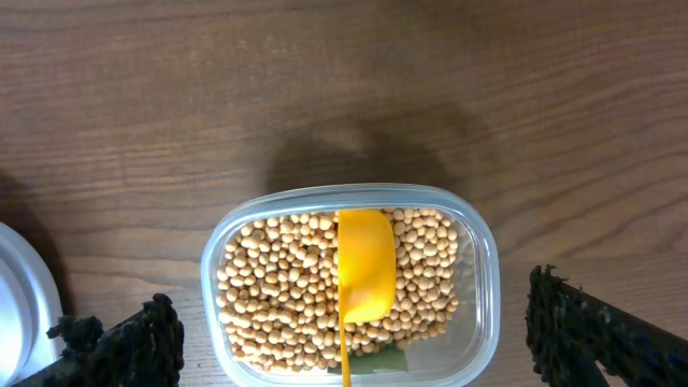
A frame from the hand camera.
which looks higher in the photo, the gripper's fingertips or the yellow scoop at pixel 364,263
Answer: The yellow scoop at pixel 364,263 is higher in the photo.
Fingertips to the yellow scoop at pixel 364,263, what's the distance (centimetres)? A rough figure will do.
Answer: The separation between the fingertips and the yellow scoop at pixel 364,263 measures 10 cm.
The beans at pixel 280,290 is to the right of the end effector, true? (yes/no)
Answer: no
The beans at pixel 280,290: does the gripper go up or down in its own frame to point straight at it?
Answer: In the gripper's frame, pointing straight at the beans at pixel 280,290 requires the gripper to move down.
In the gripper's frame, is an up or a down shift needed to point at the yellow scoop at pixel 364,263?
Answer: For pointing at the yellow scoop at pixel 364,263, the required vertical shift in the tool frame is down.
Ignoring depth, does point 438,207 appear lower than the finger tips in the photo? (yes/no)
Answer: No.
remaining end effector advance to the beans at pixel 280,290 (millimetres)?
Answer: Along the gripper's pointing direction, the beans at pixel 280,290 lies ahead of the fingertips by 87 mm.
